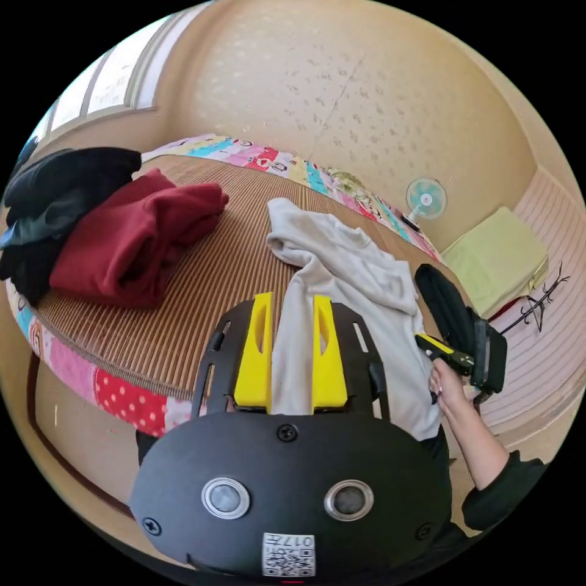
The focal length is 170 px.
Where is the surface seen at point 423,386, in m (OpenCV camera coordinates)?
(0.283, 0.190, 0.290)

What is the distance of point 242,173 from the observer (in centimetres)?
55.4

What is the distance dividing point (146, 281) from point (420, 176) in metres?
1.941

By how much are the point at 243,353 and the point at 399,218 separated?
5.209 feet

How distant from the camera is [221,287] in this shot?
0.819 feet

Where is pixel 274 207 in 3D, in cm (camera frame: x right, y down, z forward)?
(-5.2, -23.2, 40.2)

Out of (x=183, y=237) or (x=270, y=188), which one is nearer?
(x=183, y=237)

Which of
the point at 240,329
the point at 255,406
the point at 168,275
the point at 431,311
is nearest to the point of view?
the point at 255,406

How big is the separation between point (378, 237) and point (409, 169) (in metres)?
1.131

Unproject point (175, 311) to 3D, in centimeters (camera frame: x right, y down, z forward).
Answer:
(-16.1, 1.6, 20.0)

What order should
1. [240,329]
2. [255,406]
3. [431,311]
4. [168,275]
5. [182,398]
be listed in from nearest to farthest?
[255,406] → [240,329] → [182,398] → [168,275] → [431,311]

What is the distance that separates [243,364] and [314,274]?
0.269m

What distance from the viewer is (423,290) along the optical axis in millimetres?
538

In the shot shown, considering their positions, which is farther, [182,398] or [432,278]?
[432,278]

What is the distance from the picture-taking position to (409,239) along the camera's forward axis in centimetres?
92.8

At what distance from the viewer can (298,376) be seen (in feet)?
0.699

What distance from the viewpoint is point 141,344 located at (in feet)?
0.515

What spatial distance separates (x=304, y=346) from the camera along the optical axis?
0.241 meters

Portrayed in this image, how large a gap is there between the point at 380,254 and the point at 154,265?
1.915ft

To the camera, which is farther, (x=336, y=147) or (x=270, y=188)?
(x=336, y=147)

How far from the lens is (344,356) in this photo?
0.260 ft

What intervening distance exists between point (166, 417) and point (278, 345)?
170 mm

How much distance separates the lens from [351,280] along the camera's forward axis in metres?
0.379
